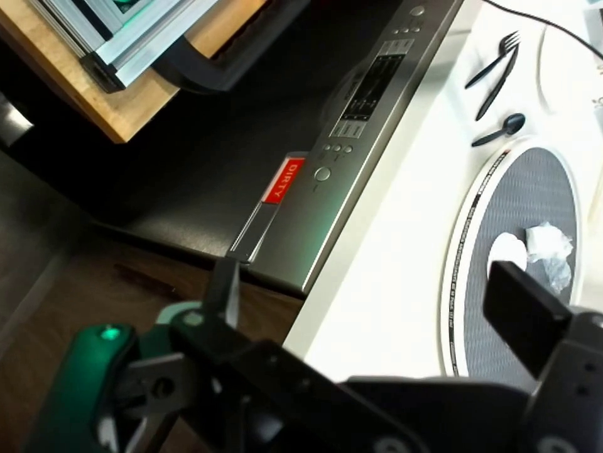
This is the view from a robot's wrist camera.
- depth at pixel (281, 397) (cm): 8.2
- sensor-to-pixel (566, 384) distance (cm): 9.0
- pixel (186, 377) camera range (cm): 11.3
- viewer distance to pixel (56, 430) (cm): 7.8
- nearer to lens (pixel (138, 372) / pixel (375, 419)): pixel (375, 419)
